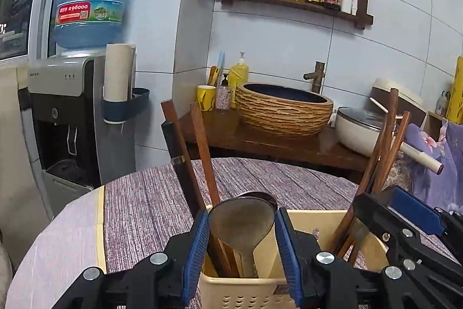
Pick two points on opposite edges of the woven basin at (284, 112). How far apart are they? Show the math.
Actual size ≈ 33.2 cm
Edge pixels: (236, 103), (328, 119)
Size in pixels = √((328 − 236)² + (119 − 103)²) = 93 px
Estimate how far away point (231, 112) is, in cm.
103.5
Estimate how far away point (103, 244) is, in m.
0.279
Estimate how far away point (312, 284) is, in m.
0.068
